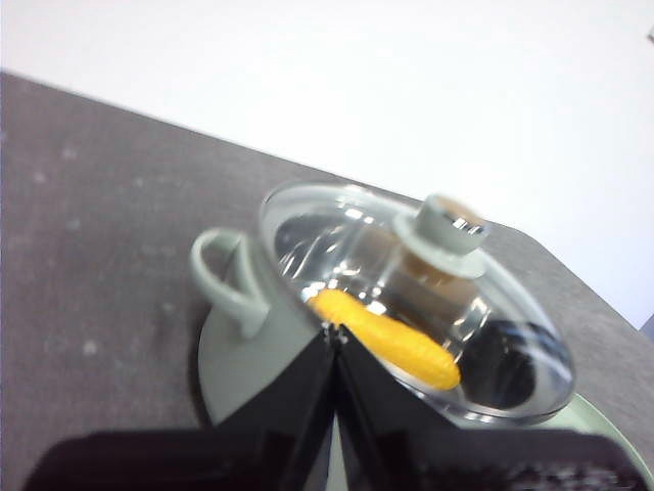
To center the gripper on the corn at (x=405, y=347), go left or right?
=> Right
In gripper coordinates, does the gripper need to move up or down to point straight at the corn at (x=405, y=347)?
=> Down
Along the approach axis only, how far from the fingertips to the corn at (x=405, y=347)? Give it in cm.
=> 18.2 centimeters
